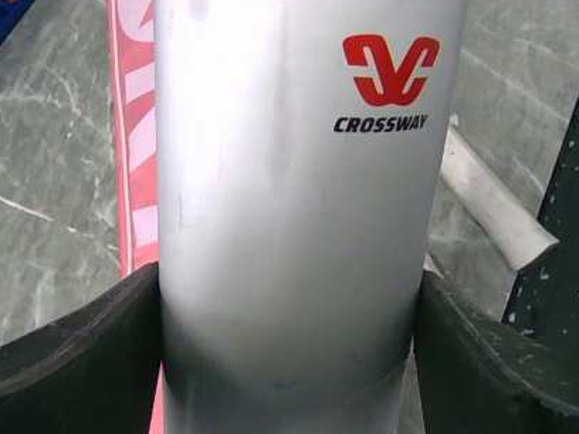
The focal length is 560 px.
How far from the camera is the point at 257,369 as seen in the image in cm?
11.4

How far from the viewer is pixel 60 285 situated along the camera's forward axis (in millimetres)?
415

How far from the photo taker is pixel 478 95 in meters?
0.379

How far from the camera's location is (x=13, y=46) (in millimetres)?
517

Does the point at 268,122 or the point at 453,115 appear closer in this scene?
the point at 268,122

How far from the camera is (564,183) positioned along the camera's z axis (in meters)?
0.342

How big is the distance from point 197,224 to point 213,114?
0.022 metres

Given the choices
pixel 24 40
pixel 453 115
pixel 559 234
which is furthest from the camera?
pixel 24 40

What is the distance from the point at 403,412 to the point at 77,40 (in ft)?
1.349

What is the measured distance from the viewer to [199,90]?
0.329ft

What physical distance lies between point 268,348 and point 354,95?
5.2 centimetres

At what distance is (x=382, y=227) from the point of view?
10.8 centimetres

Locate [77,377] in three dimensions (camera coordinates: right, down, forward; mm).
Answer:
(-33, 25, 88)

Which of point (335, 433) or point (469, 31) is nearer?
point (335, 433)

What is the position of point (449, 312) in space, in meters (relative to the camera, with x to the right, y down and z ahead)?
(0.032, 0.019, 0.109)

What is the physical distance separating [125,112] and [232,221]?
0.348m

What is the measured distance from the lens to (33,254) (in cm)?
43.1

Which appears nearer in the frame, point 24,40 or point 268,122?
point 268,122

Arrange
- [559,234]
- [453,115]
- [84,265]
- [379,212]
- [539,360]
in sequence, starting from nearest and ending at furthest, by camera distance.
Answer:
[539,360], [379,212], [559,234], [453,115], [84,265]

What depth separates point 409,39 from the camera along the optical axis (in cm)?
9.6

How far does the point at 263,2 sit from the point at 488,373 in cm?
6.9

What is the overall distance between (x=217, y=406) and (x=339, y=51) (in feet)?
0.254

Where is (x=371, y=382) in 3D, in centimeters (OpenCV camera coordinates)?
(1.8, 3.7, 12.2)
